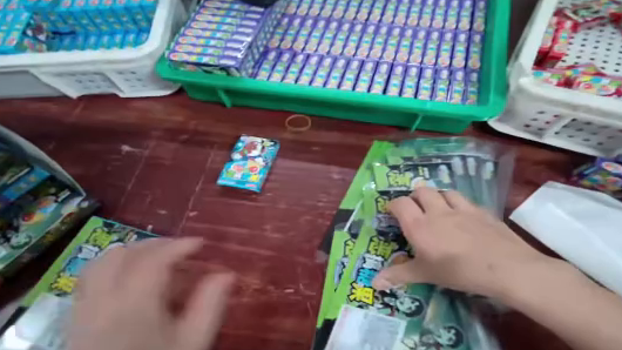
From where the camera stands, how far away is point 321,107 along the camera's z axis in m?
0.422

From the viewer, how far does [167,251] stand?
25.8 centimetres

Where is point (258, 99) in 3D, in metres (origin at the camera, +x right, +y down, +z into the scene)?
(-0.062, -0.116, 0.436)

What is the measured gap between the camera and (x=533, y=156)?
0.429m

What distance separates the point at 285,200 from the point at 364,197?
0.285 ft

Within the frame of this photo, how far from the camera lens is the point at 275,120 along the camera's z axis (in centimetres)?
46.8

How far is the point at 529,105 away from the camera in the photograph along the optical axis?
0.393m

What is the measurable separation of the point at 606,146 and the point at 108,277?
0.494 meters

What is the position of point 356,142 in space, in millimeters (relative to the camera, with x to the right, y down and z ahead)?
(54, -51, 451)

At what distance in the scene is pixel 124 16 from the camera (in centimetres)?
45.2

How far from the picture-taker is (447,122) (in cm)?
41.5

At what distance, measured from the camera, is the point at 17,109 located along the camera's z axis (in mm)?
488

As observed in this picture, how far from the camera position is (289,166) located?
0.437 m

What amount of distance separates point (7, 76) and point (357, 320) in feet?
1.733

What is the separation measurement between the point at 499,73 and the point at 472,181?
15.3 centimetres

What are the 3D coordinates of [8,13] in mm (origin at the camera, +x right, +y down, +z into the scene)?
(-356, -251, 439)

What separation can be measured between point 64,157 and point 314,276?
13.90 inches

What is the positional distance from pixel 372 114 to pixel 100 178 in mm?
328
